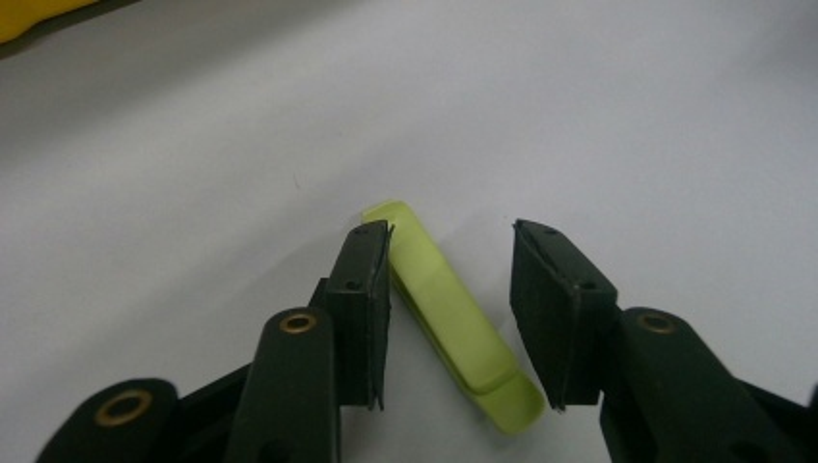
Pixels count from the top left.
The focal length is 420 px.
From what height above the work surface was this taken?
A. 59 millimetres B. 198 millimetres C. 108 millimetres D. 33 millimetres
C
